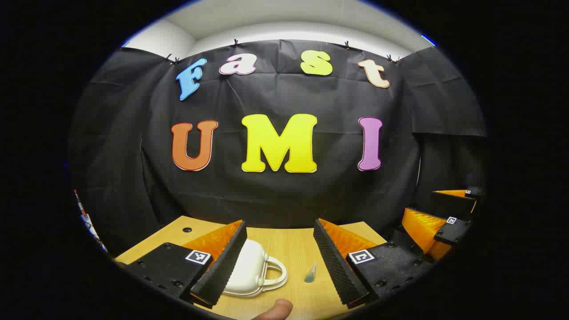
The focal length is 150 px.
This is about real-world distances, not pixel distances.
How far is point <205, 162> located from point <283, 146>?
38.7 centimeters
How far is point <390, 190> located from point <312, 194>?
45.9 centimeters
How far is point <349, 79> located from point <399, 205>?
89.9 centimeters
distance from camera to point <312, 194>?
62.5 centimeters
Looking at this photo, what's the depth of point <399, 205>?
60.5 centimeters
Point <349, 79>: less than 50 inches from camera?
Yes
